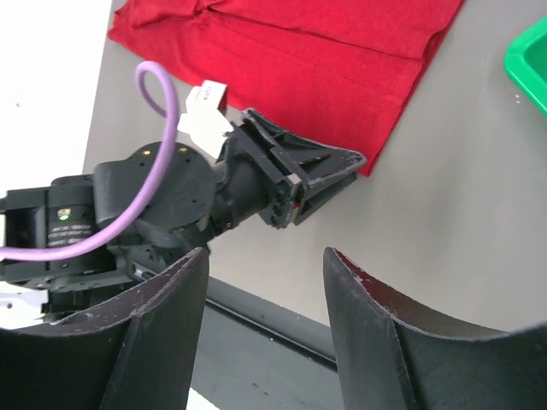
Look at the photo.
The straight-line distance between the gripper tips and the red cloth at x=331, y=68 is 29.1 centimeters.
